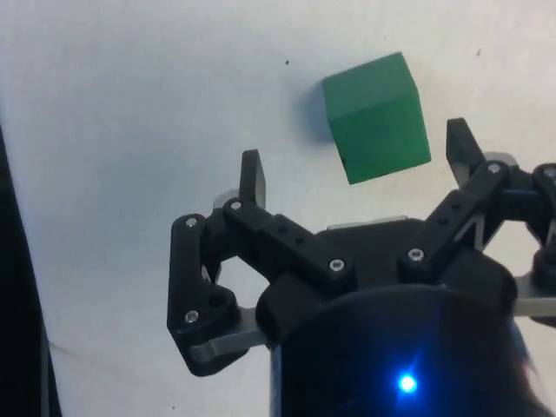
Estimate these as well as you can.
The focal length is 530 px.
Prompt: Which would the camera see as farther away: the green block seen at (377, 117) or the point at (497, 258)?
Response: The point at (497, 258)

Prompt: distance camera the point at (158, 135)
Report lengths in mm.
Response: 352mm

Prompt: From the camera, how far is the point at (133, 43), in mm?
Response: 312mm

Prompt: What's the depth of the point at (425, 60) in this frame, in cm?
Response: 31.9cm

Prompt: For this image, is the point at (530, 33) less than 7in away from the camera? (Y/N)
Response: N

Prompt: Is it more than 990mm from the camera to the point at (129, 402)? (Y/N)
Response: N

